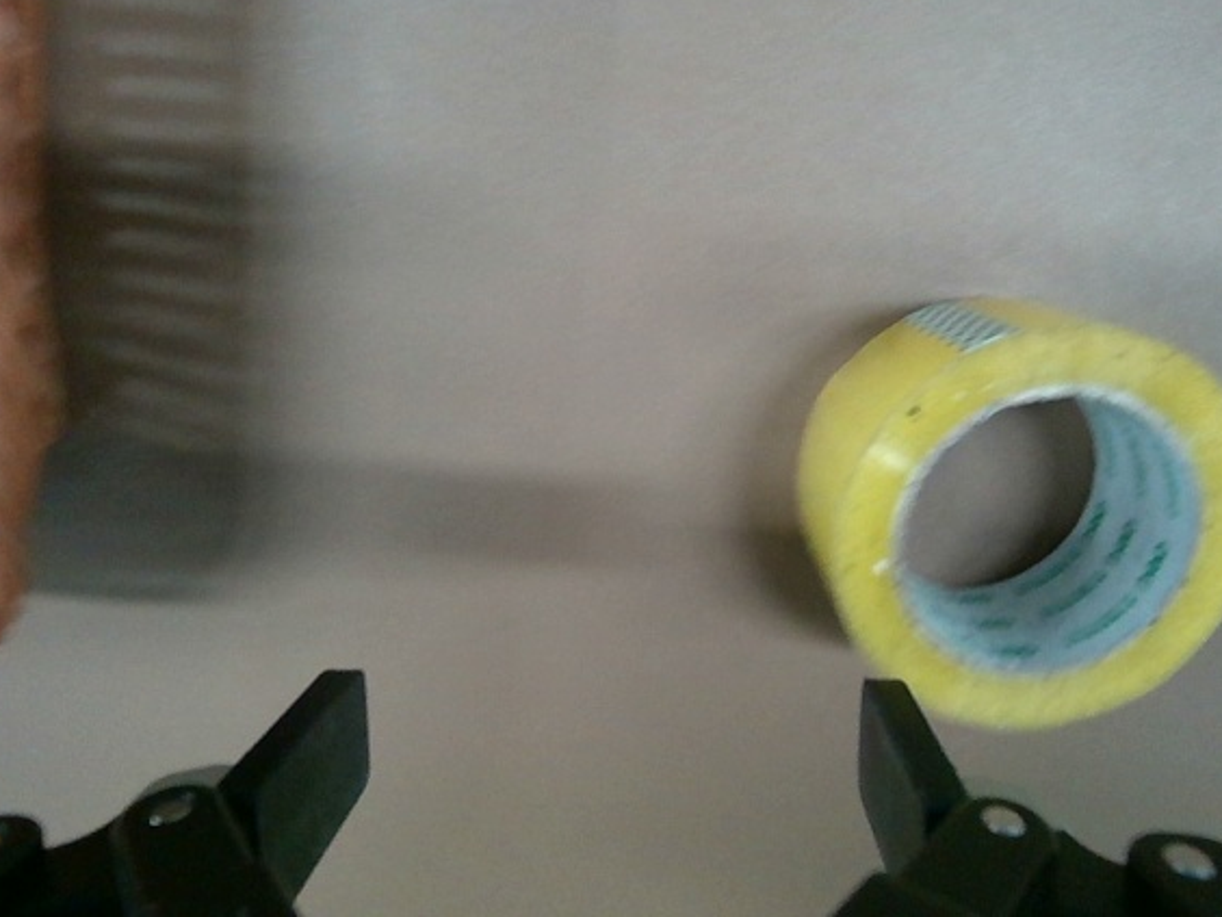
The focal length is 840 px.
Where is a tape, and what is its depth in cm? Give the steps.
Position in the image: (1058, 644)
Edges: (962, 720), (1080, 319)
Span in the image = √((1080 − 962)² + (720 − 319)²) = 418 px
Real span ≈ 11.0 cm
Depth = focal length × real span ÷ span in the image = 840 × 11.0 ÷ 418 = 22.1 cm
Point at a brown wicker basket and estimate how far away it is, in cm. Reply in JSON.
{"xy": [14, 380], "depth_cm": 17.6}
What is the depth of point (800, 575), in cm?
26.4
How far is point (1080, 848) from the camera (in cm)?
10.8
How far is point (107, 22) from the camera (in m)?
0.21
